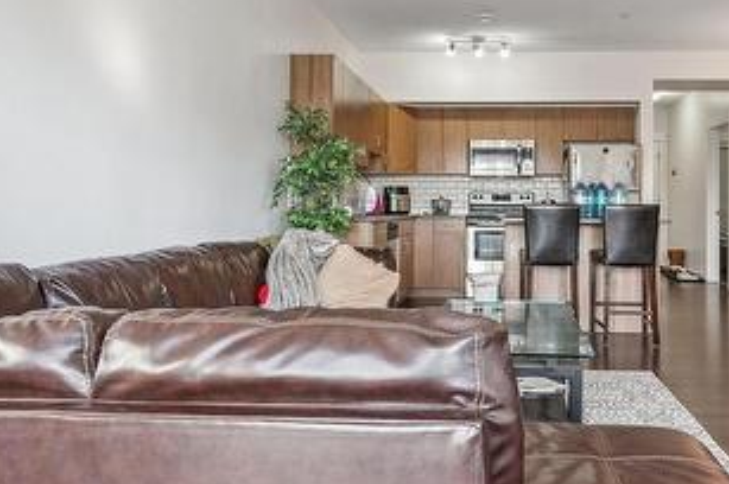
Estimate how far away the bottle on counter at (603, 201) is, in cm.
722.3
